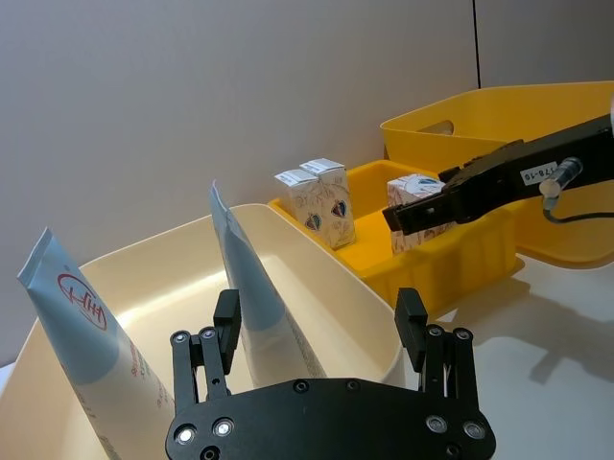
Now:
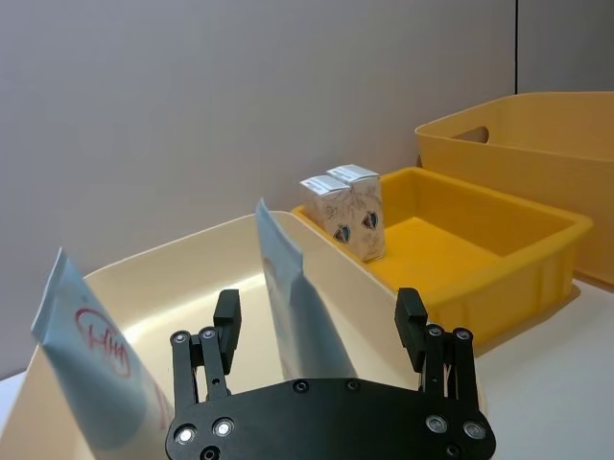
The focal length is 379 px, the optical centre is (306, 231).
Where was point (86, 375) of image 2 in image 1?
[66, 320]
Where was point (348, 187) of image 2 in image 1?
[316, 178]
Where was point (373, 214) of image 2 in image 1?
[342, 203]
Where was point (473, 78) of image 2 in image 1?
[436, 75]
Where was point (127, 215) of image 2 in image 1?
[113, 210]
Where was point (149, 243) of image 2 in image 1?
[135, 237]
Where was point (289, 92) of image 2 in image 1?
[260, 93]
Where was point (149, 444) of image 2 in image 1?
[122, 385]
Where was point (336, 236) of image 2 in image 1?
[307, 224]
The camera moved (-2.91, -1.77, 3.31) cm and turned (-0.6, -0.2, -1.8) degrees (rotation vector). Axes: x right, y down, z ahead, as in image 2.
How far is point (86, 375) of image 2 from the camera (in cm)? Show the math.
Match in image 1: (66, 320)
Lens distortion: small
Without the rotation = (66, 320) rotated by (0.6, 0.2, 1.8) degrees = (66, 308)
Parallax in y = 308 − 375 = -67 px
Pixels from centre = 308 − 231 = 77 px
Depth = (focal length × move down − pixels from centre × move ahead) ÷ parallax = (379 × (-1.77) − 77 × 3.31) ÷ (-67) = (-670.83 − 254.87) ÷ (-67) = -925.7 ÷ (-67) = 13.8 cm
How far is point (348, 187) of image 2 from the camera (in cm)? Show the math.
Match in image 1: (316, 178)
Lens distortion: small
Without the rotation = (316, 178) rotated by (0.6, 0.2, 1.8) degrees = (319, 174)
Parallax in x = 319 − 348 = -29 px
Pixels from centre = 319 − 306 = 13 px
Depth = (focal length × move right − pixels from centre × move ahead) ÷ parallax = (379 × (-2.91) − 13 × 3.31) ÷ (-29) = (-1102.89 − 43.03) ÷ (-29) = -1145.92 ÷ (-29) = 39.5 cm
